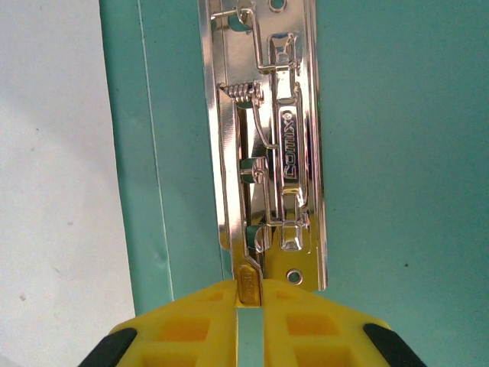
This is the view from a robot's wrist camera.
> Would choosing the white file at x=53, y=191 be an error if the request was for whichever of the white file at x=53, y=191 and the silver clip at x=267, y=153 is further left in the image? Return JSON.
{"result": "no"}
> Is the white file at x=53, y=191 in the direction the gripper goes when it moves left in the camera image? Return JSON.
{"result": "yes"}
